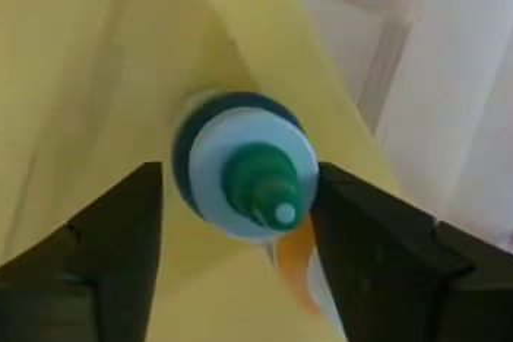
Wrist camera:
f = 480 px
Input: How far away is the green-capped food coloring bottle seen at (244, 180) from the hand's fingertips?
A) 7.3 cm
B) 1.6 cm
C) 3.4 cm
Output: B)
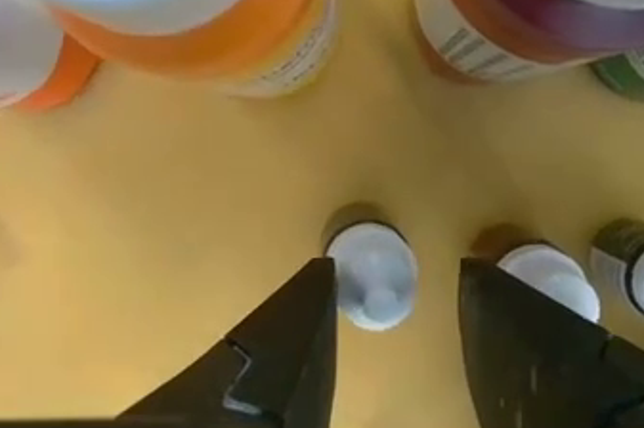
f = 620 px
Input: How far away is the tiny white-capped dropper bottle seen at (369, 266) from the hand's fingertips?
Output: 1.5 cm.
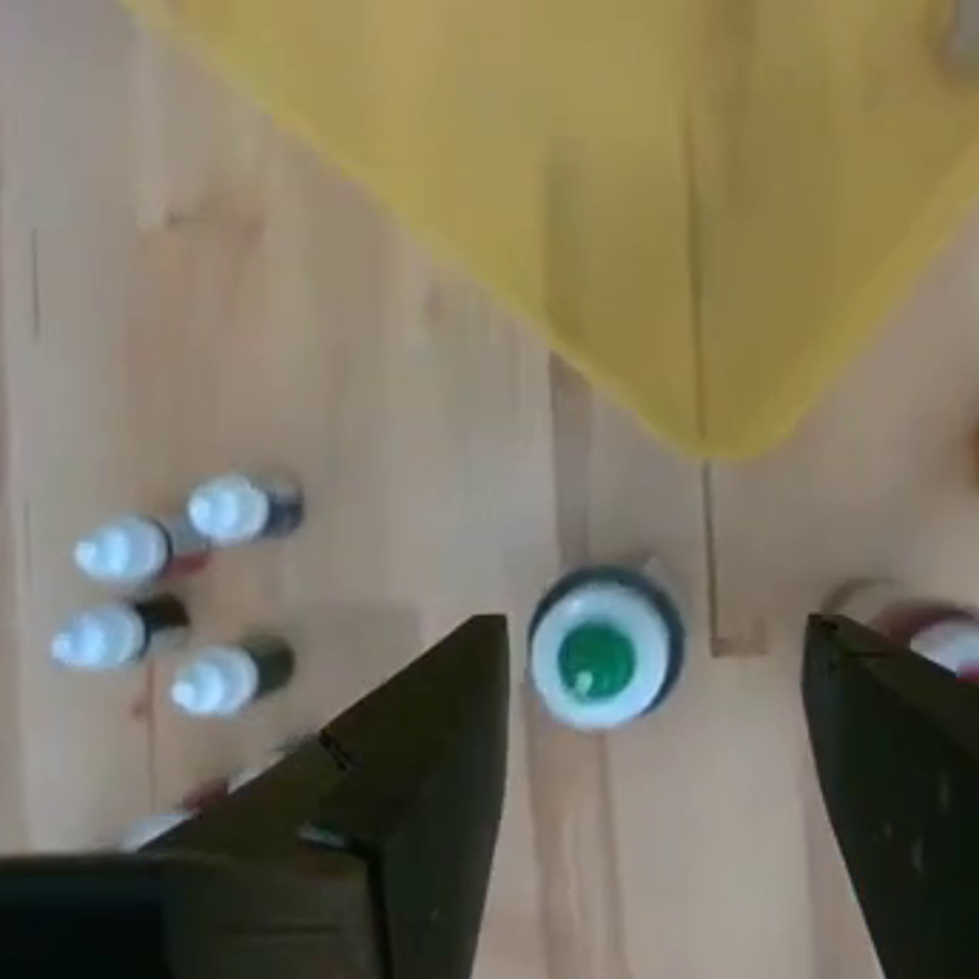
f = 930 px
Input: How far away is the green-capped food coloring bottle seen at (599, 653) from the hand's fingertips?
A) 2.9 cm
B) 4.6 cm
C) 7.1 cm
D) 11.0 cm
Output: C)
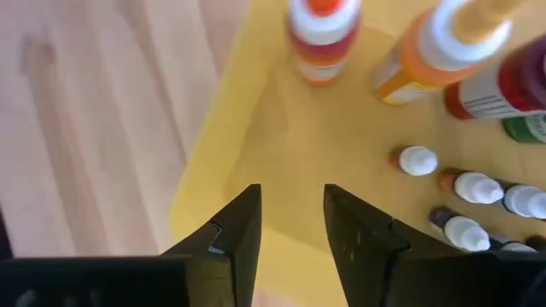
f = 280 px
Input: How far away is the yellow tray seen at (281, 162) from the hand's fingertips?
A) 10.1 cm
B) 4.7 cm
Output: A)
